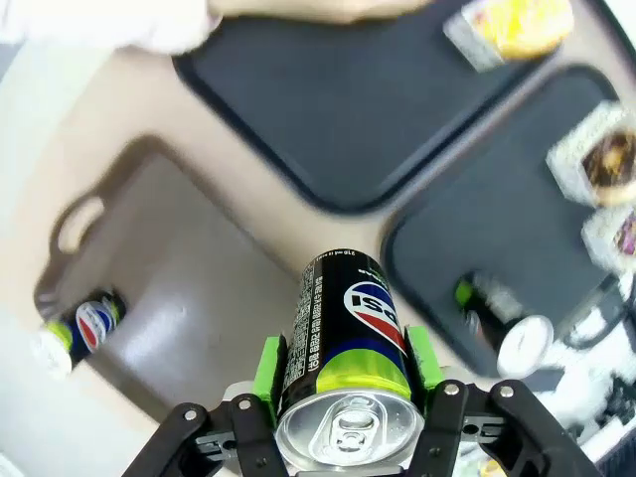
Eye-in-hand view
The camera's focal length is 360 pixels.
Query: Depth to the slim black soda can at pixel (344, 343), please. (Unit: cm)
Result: 12.6 cm
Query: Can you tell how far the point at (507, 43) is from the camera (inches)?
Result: 8.4 in
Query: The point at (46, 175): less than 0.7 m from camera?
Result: Yes
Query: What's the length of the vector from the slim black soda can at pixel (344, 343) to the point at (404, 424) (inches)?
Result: 1.4 in
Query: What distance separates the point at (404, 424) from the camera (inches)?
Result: 4.3 in
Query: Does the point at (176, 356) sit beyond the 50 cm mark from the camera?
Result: No
